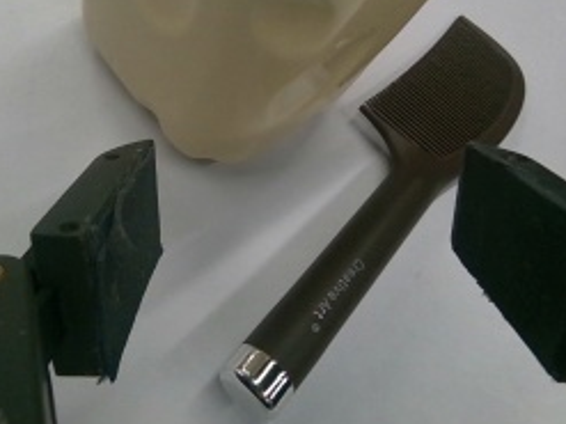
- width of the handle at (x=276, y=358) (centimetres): 1.8
